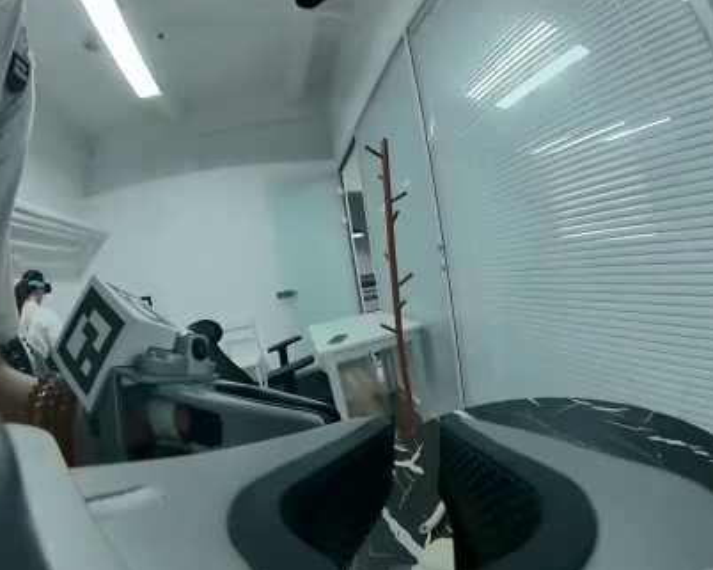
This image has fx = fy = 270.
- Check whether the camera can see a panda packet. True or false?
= False.
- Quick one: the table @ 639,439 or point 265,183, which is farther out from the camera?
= point 265,183
